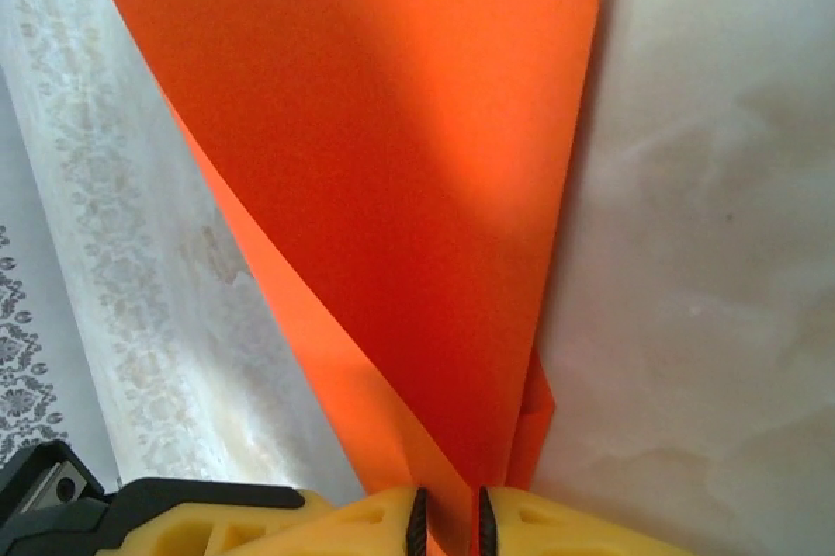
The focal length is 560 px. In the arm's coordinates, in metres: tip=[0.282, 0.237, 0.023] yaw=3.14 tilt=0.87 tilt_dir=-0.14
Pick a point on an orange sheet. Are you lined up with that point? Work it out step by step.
Orange sheet: pixel (376, 113)
Going straight down, the gripper lands at: (466, 505)
Gap right in the image ≈ -0.025 m
Gap up in the image ≈ 0.063 m
Image right, in the arm's axes = (cos(yaw), sin(yaw)) = (cos(3.14), sin(3.14)) = (-1.000, 0.002)
Image up, in the arm's axes = (-sin(yaw), cos(yaw)) = (-0.002, -1.000)
Move = gap right · image right + gap up · image up = -0.025 · (-1.000, 0.002) + 0.063 · (-0.002, -1.000) = (0.025, -0.063) m
Goal = tip + move = (0.282, 0.237) + (0.025, -0.063) = (0.307, 0.174) m
Distance to move = √(0.025² + (-0.063)²) = 0.068 m
Lined up (within 0.02 m)? 0.068 ≥ 0.02, so no
